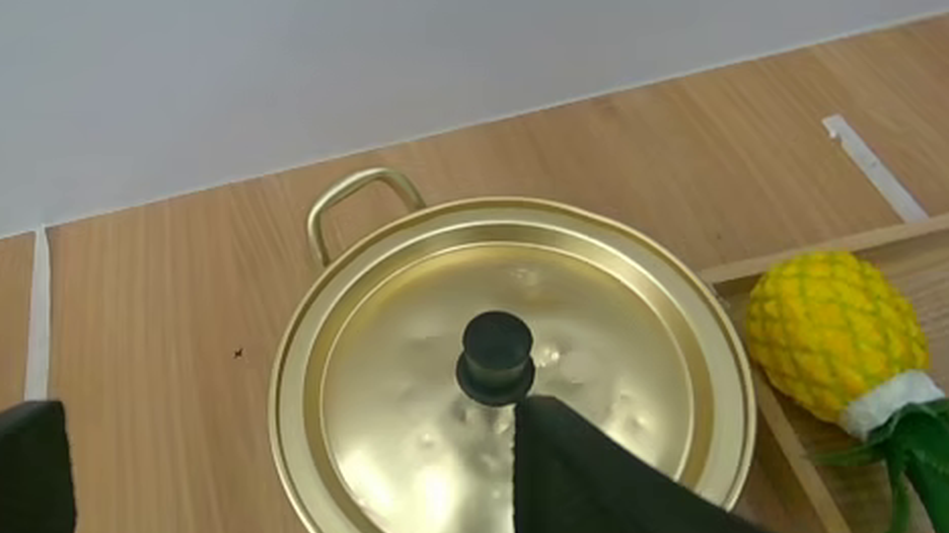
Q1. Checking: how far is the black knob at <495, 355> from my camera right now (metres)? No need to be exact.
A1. 0.26 metres

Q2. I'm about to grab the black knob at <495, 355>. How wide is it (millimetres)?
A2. 24 millimetres

